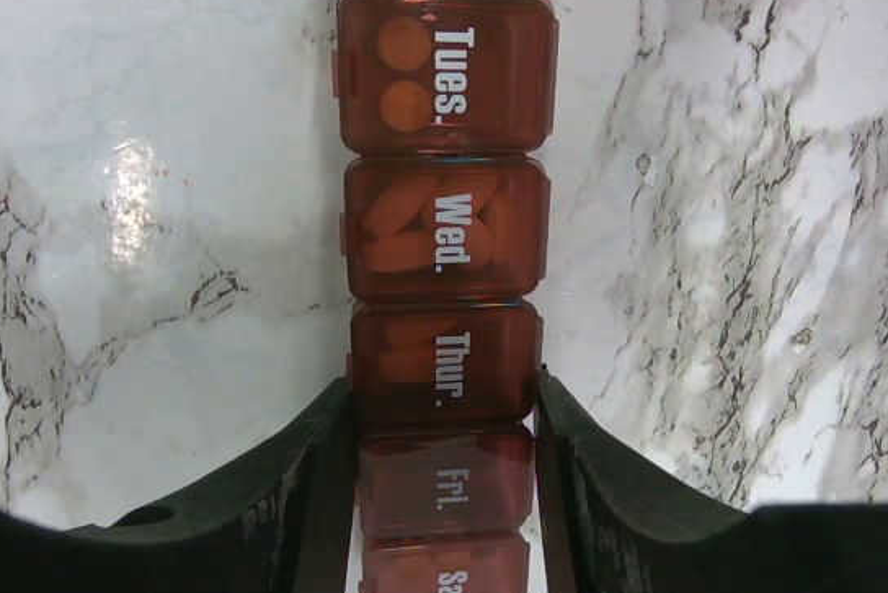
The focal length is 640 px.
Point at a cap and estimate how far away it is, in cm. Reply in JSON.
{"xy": [443, 71], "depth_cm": 11.3}
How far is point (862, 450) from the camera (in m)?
0.194
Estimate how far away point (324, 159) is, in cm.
13.7
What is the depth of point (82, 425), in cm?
14.6
